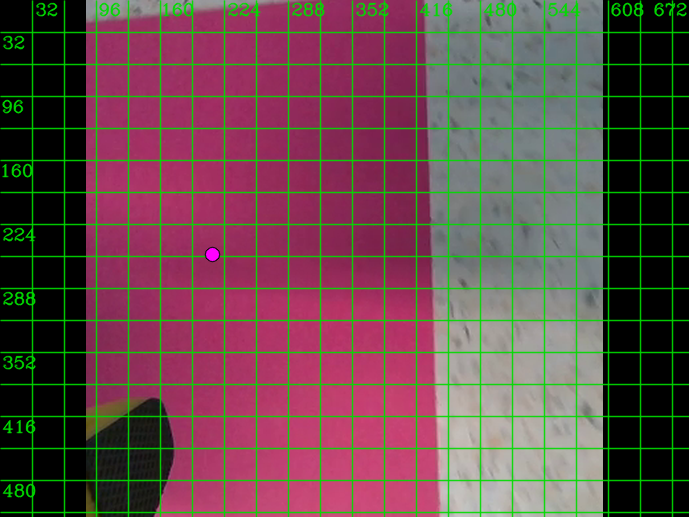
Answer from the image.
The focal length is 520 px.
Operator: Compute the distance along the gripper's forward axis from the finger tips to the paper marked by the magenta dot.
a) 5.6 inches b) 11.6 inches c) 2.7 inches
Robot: c)
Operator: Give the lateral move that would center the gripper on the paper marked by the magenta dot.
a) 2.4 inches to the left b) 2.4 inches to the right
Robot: a)
